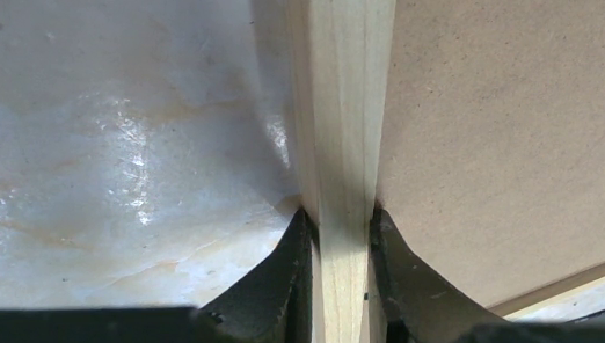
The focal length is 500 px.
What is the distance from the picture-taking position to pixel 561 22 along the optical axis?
10.8 cm

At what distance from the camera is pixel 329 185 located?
0.404 ft

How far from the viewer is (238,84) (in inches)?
4.04

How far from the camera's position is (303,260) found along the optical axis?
10.6cm

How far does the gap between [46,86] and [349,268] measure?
0.101 metres

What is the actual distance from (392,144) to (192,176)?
5.0 centimetres

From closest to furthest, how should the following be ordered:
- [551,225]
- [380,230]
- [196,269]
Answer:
[380,230] < [196,269] < [551,225]

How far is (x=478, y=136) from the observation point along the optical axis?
135 mm

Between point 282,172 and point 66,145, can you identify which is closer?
point 66,145

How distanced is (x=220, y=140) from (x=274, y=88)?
0.059 feet

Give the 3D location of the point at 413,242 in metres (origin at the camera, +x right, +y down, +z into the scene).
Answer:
(0.040, 0.025, 0.177)

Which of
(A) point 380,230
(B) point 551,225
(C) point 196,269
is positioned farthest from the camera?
(B) point 551,225

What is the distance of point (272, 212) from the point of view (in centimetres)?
14.3

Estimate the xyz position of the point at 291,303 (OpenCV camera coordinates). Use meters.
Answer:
(-0.002, 0.021, 0.083)

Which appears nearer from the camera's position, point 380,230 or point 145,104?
point 145,104

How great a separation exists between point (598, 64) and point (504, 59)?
0.107 ft

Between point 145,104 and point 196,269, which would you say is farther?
point 196,269

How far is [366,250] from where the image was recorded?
15.3cm

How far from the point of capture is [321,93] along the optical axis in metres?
0.100

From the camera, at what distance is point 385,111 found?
117 millimetres

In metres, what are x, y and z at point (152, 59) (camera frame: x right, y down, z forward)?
(-0.027, -0.020, 0.093)

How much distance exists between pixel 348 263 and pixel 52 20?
0.345ft

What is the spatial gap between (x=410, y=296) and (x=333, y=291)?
0.088m
